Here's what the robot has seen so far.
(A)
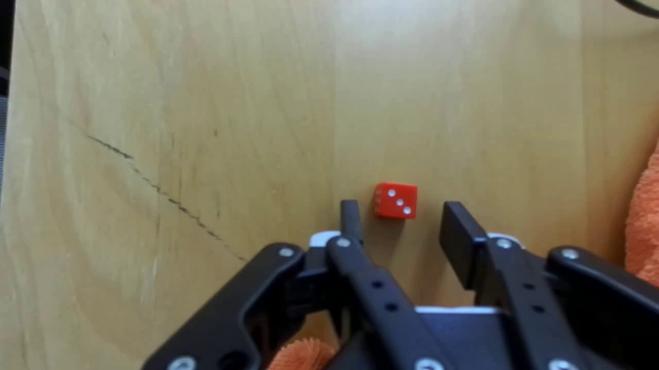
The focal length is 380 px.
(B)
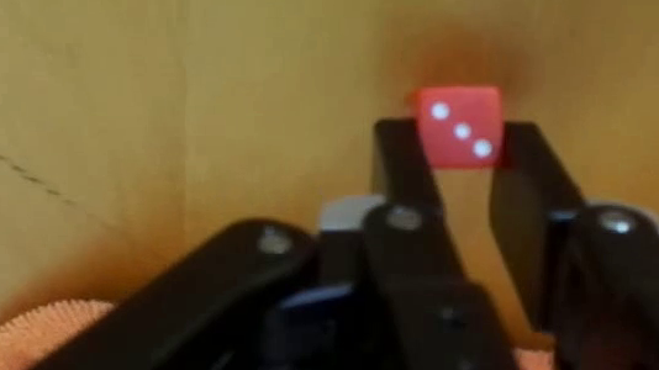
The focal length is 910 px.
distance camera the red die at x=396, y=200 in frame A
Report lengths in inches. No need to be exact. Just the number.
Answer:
6
